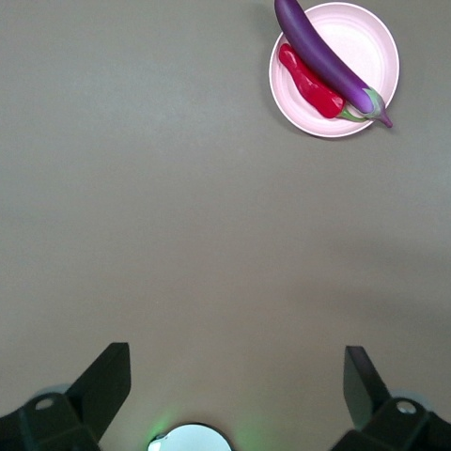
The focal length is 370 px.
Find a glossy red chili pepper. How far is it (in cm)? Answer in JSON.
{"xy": [331, 105], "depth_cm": 56.1}
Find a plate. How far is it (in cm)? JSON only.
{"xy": [356, 35], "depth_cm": 56.3}
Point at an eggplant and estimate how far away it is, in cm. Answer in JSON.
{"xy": [315, 52], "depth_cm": 52.3}
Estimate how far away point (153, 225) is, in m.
0.64
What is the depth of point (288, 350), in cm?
65.9
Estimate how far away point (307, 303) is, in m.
0.64
